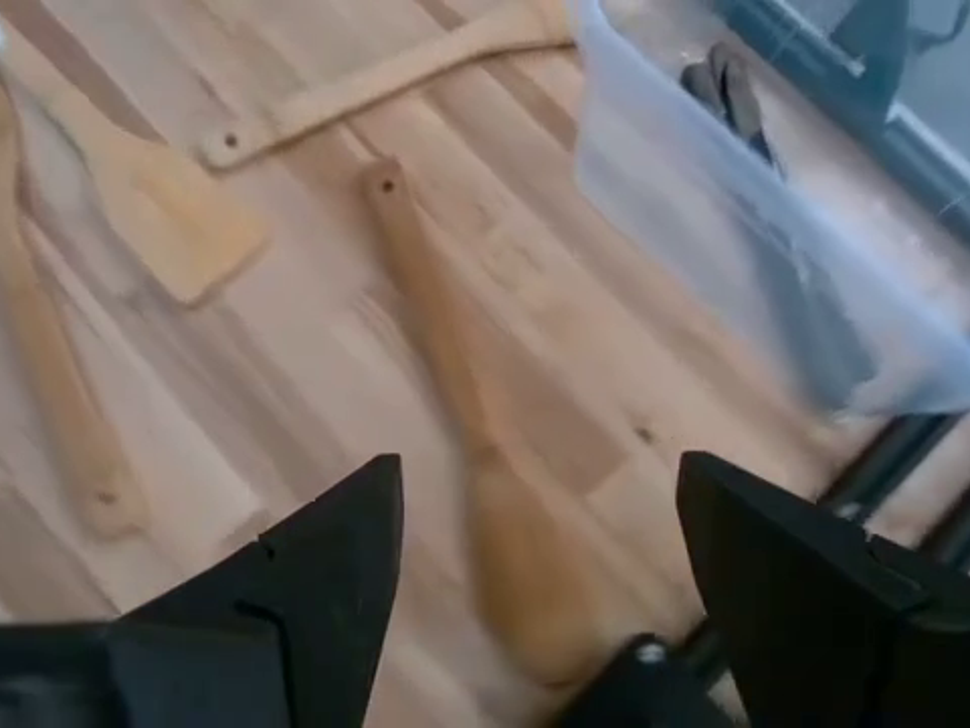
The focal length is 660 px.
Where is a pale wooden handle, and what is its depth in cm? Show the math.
Position in the image: (421, 276)
Opposite edges: (378, 162), (486, 450)
Size in the image = sqrt((486 - 378)**2 + (450 - 162)**2) = 308 px
True size ~ 18.0 cm
Distance from the camera = focal length * true size / size in the image = 660 * 18.0 / 308 = 38.6 cm
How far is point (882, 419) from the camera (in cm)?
37.2
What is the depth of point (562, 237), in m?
0.389
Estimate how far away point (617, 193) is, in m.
0.396
